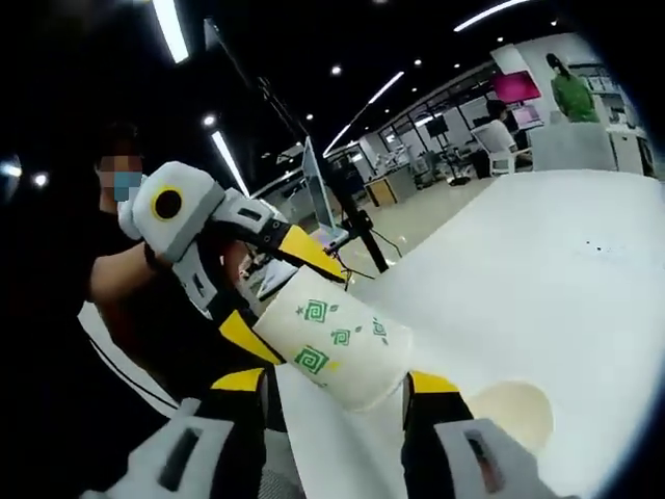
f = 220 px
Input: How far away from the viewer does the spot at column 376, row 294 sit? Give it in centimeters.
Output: 52.1 centimeters
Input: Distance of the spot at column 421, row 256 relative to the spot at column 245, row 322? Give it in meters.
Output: 0.529 meters
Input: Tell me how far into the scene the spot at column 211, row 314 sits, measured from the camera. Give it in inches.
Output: 5.4 inches
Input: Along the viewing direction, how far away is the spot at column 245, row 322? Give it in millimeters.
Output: 131 millimeters
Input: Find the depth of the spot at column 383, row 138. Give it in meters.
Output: 5.037 meters
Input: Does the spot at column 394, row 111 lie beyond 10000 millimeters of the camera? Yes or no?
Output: no
